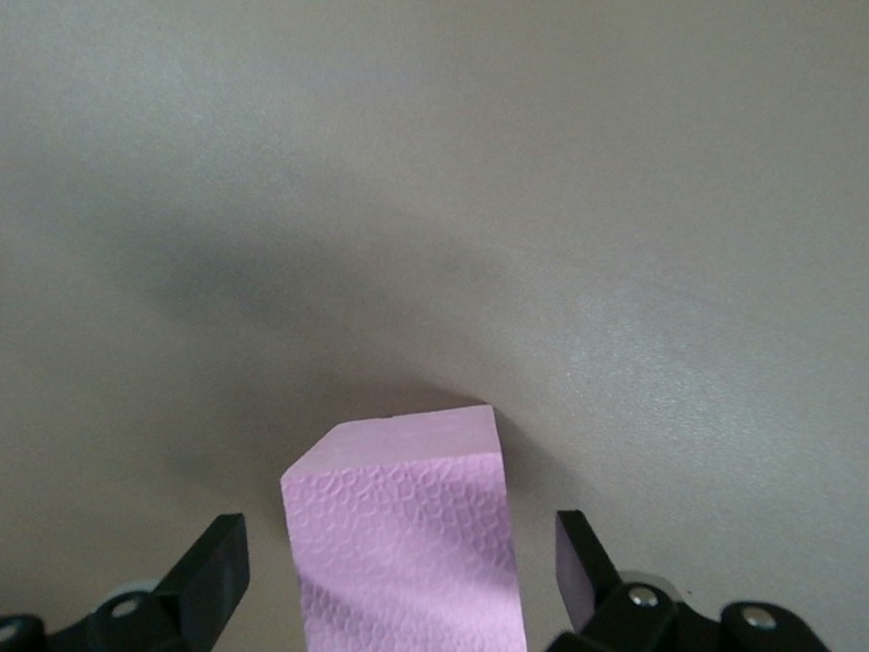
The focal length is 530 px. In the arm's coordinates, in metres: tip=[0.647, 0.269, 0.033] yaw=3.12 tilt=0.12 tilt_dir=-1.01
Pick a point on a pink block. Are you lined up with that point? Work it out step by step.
Pink block: pixel (408, 537)
Going straight down, the gripper lands at: (403, 519)
Gap right in the image ≈ 0.005 m
Gap up in the image ≈ 0.008 m (as if seen from straight overhead; perspective puts the point's pixel below the landing spot)
Image right, in the arm's axes = (cos(yaw), sin(yaw)) = (cos(3.12), sin(3.12)) = (-1.000, 0.022)
Image up, in the arm's axes = (-sin(yaw), cos(yaw)) = (-0.022, -1.000)
Move = gap right × image right + gap up × image up = 0.005 × (-1.000, 0.022) + 0.008 × (-0.022, -1.000) = (-0.005, -0.008) m
Goal = tip + move = (0.647, 0.269) + (-0.005, -0.008) = (0.642, 0.261) m
Distance to move = √((-0.005)² + (-0.008)²) = 0.009 m
Lined up (within 0.02 m)? 0.009 < 0.02, so yes
